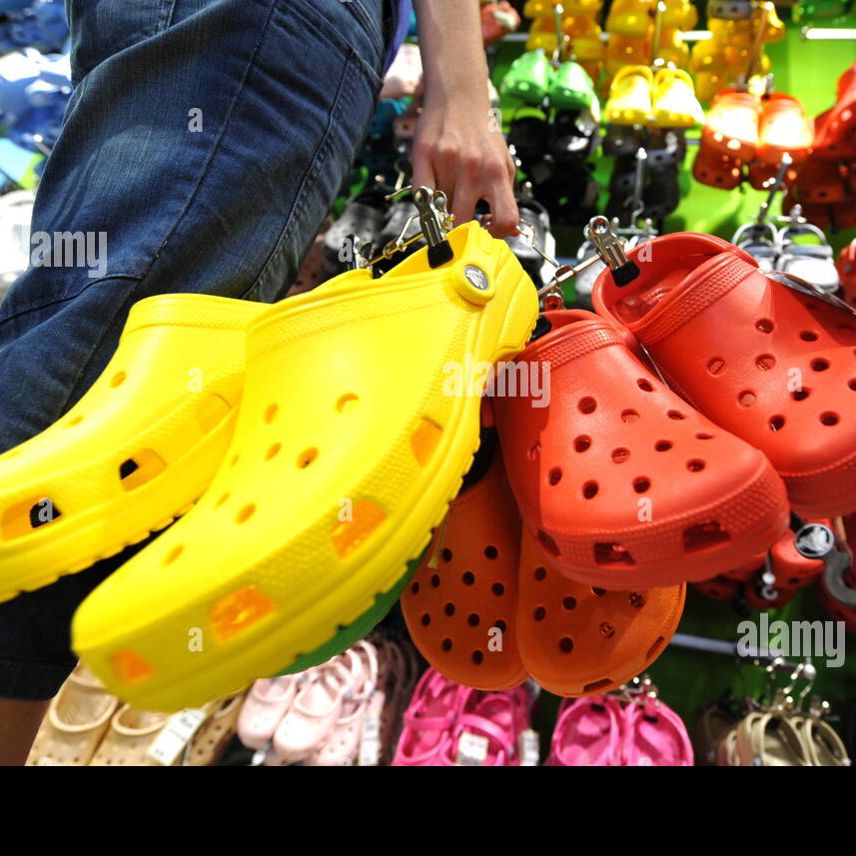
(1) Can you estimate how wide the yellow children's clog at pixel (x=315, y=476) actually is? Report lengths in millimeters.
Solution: 73 millimeters
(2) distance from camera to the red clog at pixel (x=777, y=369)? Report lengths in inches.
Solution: 11.3 inches
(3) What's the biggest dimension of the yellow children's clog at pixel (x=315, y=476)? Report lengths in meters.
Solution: 0.192 meters
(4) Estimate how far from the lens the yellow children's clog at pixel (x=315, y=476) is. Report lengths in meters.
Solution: 0.230 meters
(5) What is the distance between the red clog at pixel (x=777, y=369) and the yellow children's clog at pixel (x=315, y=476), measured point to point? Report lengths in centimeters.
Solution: 18.3 centimeters
